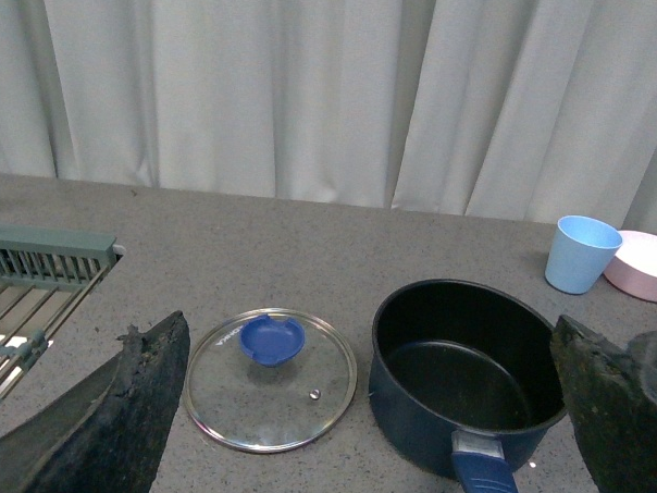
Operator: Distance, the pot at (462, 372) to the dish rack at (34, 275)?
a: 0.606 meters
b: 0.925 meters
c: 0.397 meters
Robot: a
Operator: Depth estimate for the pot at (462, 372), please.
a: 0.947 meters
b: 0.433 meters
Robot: b
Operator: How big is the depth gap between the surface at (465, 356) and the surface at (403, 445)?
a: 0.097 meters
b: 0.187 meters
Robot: a
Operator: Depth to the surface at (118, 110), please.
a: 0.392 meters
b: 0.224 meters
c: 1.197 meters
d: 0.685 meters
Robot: d
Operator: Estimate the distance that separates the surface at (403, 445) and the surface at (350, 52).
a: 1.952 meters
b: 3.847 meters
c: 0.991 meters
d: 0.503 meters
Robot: d
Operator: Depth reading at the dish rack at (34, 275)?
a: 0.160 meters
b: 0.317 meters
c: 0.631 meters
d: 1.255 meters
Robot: c
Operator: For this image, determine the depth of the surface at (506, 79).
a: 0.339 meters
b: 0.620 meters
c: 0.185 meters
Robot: b
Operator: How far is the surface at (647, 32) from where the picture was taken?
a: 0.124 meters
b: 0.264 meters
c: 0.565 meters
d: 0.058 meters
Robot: c
